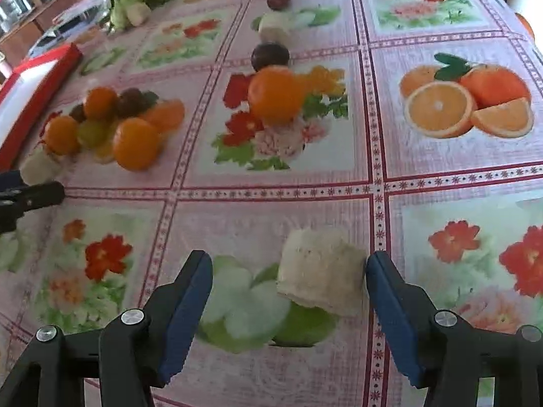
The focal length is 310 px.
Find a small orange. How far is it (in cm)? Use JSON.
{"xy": [275, 88], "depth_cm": 17.8}
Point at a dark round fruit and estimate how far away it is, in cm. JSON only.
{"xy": [269, 53], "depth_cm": 21.3}
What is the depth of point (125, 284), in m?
0.16
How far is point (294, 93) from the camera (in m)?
0.18
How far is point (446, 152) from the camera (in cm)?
15.2
